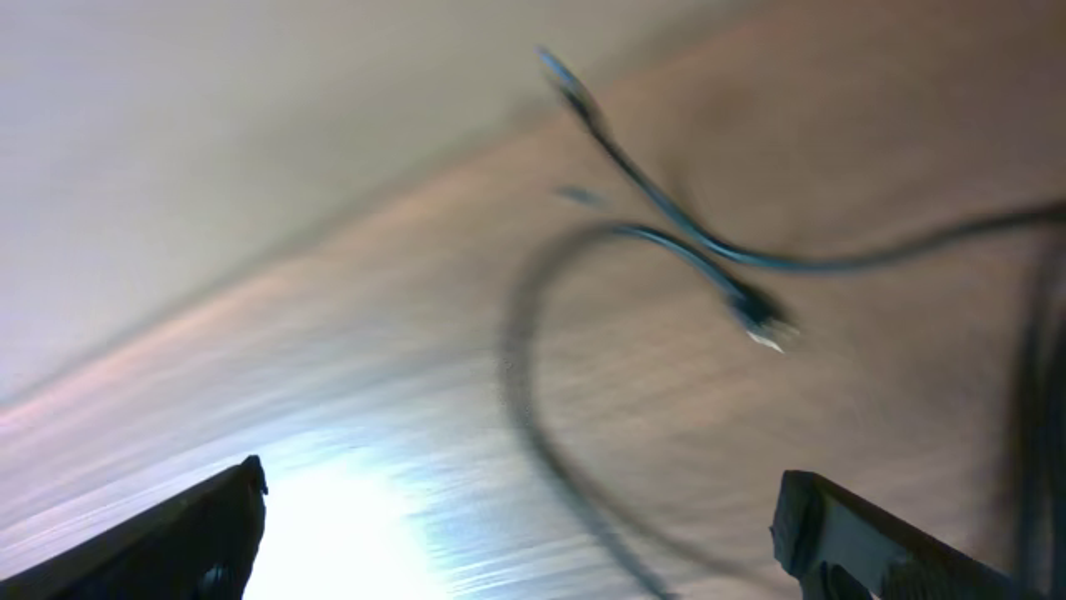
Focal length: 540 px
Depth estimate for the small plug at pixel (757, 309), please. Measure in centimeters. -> 23
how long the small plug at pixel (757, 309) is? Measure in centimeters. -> 3
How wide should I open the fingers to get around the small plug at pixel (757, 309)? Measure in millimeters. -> 17
